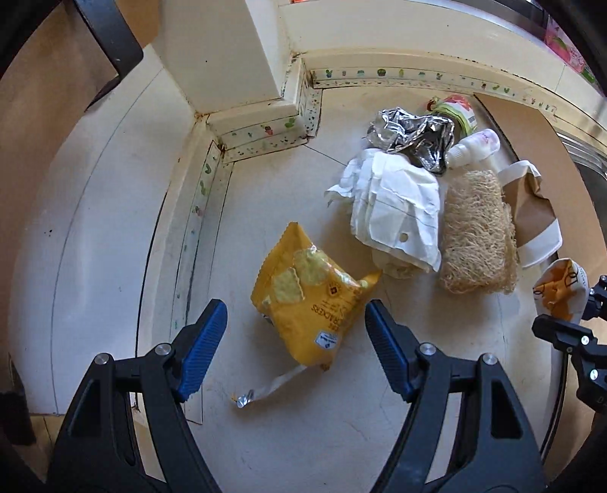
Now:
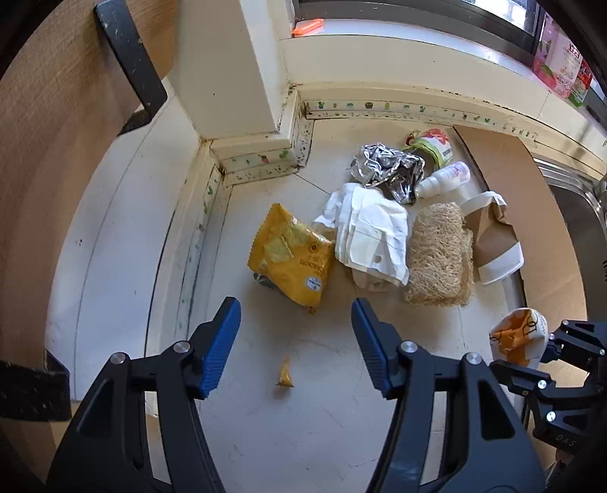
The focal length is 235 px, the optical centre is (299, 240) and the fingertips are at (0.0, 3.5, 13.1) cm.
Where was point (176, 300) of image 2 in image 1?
[170, 296]
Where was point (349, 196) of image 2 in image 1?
[369, 161]
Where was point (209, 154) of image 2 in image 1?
[206, 130]
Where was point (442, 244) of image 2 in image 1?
[484, 217]
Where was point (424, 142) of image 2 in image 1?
[447, 106]
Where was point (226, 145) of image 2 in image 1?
[224, 117]
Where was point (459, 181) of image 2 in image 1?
[490, 150]
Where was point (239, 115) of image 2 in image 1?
[236, 81]
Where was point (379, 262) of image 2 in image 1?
[405, 241]
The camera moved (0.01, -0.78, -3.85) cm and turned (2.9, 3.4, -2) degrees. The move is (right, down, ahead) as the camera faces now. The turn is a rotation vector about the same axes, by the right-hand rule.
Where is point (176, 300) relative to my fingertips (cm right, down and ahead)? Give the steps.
Same point in image 1: (170, 296)
Lens distortion: large, but it has little effect on this depth
Without the rotation = (170, 296) rotated by (-2.9, -3.4, 2) degrees = (147, 306)
Parallax in x = 147 - 176 = -29 px
Pixels from centre = 147 - 299 = -152 px
Depth = (focal length * move right - pixels from centre * move ahead) / parallax = (235 * 0.01 - (-152) * (-3.85)) / (-29) = (2.35 - 585.2) / (-29) = -582.85 / (-29) = 20.1 cm
Right of the camera ≈ -12.0 cm
Down from the camera ≈ 5.9 cm
From the fingertips = (right, down, depth) - fingertips = (-12.0, 5.9, 20.1) - (0.0, 3.5, 13.1) = (-12.0, 2.4, 7.0) cm
Between the fingers? no
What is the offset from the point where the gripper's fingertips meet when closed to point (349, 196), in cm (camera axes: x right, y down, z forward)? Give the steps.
Same point in image 1: (369, 161)
Lens distortion: too large to triangulate
Depth by eye ≈ 20.2 cm
Right of the camera = (x - centre x) * depth / focal length = (349 - 299) * 20.2 / 235 = 4.3 cm
Down from the camera = (y - centre y) * depth / focal length = (196 - 240) * 20.2 / 235 = -3.8 cm
From the fingertips = (right, down, depth) - fingertips = (4.3, -3.8, 20.2) - (0.0, 3.5, 13.1) = (4.3, -7.3, 7.1) cm
Between the fingers? no
